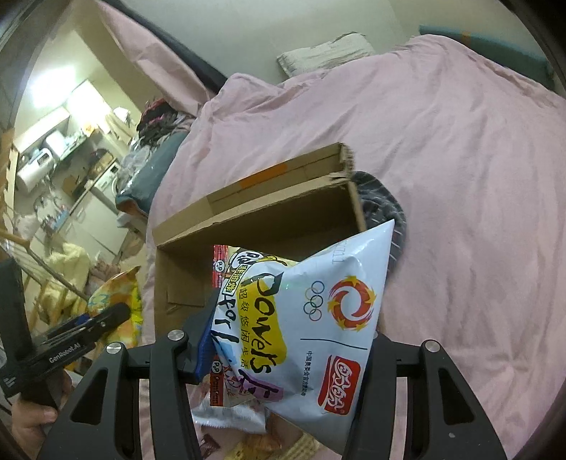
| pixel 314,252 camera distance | 29 centimeters |
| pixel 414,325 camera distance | 21 centimeters |
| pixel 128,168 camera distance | 77 centimeters |
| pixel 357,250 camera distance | 7 centimeters |
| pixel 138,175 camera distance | 54 centimeters |
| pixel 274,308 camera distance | 8 centimeters |
